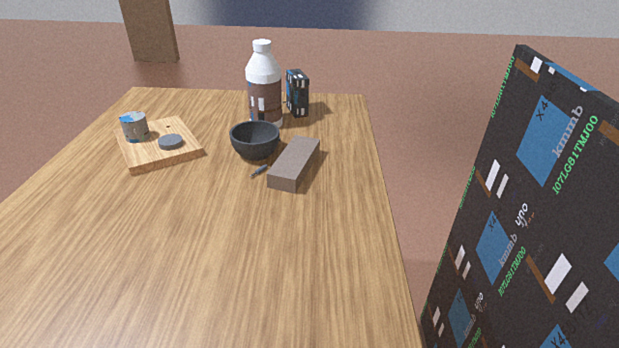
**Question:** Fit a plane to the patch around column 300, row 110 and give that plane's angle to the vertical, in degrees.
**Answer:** 0°

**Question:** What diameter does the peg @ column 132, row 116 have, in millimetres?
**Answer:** 39 mm

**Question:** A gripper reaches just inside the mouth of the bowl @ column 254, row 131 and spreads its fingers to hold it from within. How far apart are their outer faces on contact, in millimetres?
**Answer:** 73 mm

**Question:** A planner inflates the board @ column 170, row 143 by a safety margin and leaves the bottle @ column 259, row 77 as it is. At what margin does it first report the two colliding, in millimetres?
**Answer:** 110 mm

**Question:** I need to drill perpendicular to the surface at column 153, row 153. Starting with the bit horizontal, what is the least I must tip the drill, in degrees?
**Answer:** 90°

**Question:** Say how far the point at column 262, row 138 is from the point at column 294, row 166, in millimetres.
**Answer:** 119 mm

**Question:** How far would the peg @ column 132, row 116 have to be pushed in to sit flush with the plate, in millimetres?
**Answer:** 39 mm

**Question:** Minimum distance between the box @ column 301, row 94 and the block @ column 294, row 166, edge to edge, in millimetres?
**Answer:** 109 mm

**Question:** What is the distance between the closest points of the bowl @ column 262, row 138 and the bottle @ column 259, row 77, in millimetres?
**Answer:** 38 mm

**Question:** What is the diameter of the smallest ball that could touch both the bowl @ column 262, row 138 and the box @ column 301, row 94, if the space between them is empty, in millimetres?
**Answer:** 103 mm

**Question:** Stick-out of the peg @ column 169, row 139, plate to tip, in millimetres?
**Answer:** 10 mm

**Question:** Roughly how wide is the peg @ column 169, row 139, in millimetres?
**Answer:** 38 mm

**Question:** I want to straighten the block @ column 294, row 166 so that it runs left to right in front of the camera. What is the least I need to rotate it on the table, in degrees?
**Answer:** 72°

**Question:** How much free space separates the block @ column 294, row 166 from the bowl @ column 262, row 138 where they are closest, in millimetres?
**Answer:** 16 mm

